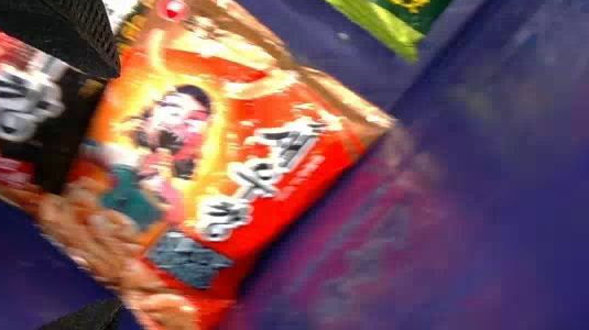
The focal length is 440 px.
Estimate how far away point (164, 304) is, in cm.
29.3
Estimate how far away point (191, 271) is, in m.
0.287
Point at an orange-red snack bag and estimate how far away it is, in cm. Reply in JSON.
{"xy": [217, 139], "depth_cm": 26.9}
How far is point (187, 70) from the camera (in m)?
0.268
